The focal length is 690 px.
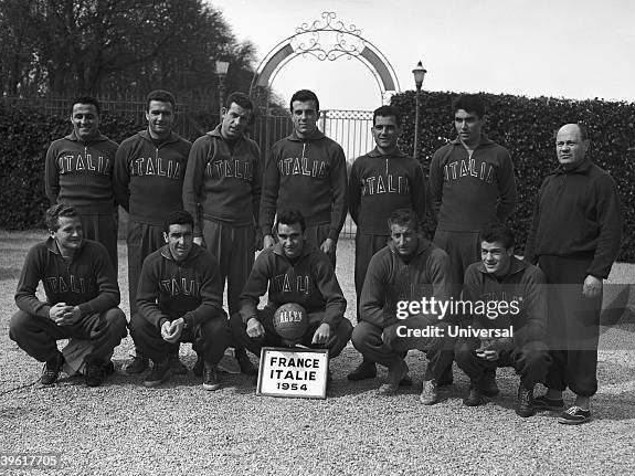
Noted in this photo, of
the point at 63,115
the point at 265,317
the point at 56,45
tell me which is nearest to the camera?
the point at 265,317

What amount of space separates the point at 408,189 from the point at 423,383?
1.54m

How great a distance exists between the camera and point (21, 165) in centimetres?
1502

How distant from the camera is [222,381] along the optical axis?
514 centimetres

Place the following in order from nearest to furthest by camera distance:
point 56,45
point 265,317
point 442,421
1. point 442,421
2. point 265,317
3. point 56,45

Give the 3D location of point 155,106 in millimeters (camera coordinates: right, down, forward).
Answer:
(-1292, -1046, 5482)

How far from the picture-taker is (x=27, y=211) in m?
15.3

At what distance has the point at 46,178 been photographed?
574cm

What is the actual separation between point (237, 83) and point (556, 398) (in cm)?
3069

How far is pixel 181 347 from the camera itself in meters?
6.25

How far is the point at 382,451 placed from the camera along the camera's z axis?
3824 mm

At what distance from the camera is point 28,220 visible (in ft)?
50.2

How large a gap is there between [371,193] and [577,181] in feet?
5.22

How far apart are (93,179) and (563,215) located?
3614mm

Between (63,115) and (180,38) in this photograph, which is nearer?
(63,115)

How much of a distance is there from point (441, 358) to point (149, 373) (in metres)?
2.22

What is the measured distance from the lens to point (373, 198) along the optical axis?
5.47 m

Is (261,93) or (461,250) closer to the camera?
(461,250)

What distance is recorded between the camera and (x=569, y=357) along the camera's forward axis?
4.54 metres

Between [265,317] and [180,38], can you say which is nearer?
[265,317]

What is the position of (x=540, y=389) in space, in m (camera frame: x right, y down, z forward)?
(1.69, 1.14, 5.19)

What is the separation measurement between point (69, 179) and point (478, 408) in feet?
11.9

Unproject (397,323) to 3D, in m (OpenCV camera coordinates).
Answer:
(0.57, 0.61, 4.95)
